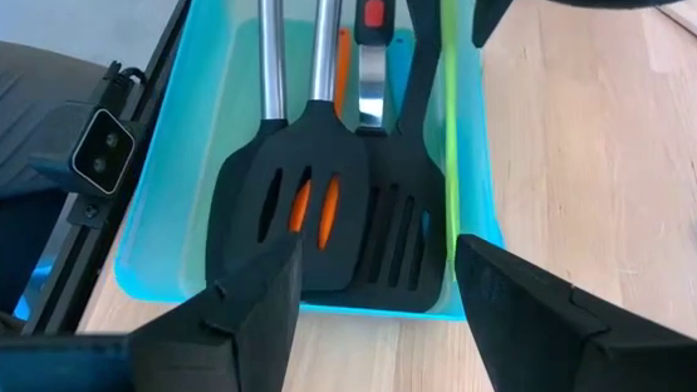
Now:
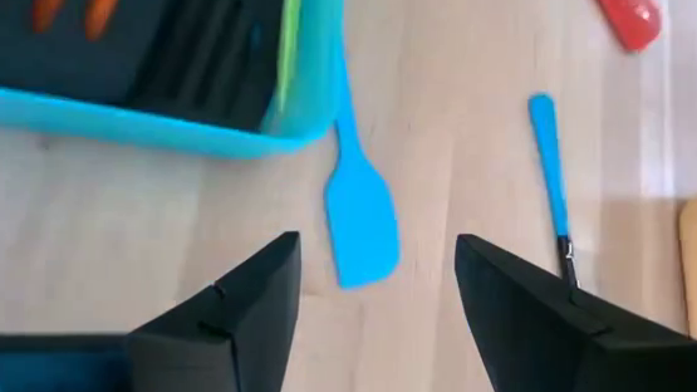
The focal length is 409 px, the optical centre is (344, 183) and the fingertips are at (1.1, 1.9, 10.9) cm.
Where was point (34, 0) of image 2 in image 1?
[289, 228]
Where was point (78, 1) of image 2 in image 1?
[313, 224]
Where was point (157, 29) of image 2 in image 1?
[360, 232]
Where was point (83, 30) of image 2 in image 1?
[316, 243]
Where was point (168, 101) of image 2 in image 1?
[371, 283]
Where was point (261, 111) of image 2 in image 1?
[439, 287]
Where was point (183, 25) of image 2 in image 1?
[376, 224]
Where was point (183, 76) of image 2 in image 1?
[380, 262]
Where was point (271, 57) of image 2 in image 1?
[440, 238]
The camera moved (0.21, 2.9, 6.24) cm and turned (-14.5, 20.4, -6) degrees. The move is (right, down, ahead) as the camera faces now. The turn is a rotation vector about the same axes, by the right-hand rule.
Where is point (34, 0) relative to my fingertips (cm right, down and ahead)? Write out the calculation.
In image 1: (289, 228)
Lens distortion: small
Corrected for the turn = (289, 228) rotated by (14.5, -20.4, 6) degrees = (125, 107)
Disparity in y = 107 − 0 = 107 px
Pixels from centre = 107 − 183 = -76 px
Depth = (focal length × move down − pixels from centre × move ahead) ÷ disparity = (409 × 2.9 − (-76) × 6.24) ÷ 107 = (1186.1 − (-474.24)) ÷ 107 = 1660.34 ÷ 107 = 15.5 cm
Right of the camera ≈ -11.9 cm
Down from the camera ≈ -7.0 cm
Offset = (right, down, depth) − fingertips = (-11.9, -7.0, 15.5) − (1.1, 1.9, 10.9) = (-13.0, -8.9, 4.6) cm
Is that point where the fingertips would close? no
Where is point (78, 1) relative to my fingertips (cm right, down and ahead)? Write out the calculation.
In image 1: (313, 224)
Lens distortion: small
Corrected for the turn = (313, 224) rotated by (14.5, -20.4, 6) degrees = (155, 106)
Disparity in y = 106 − 1 = 105 px
Pixels from centre = 106 − 183 = -77 px
Depth = (focal length × move down − pixels from centre × move ahead) ÷ disparity = (409 × 2.9 − (-77) × 6.24) ÷ 105 = (1186.1 − (-480.48)) ÷ 105 = 1666.58 ÷ 105 = 15.9 cm
Right of the camera ≈ -10.5 cm
Down from the camera ≈ -7.2 cm
Offset = (right, down, depth) − fingertips = (-10.5, -7.2, 15.9) − (1.1, 1.9, 10.9) = (-11.6, -9.1, 5.0) cm
Is that point where the fingertips would close? no
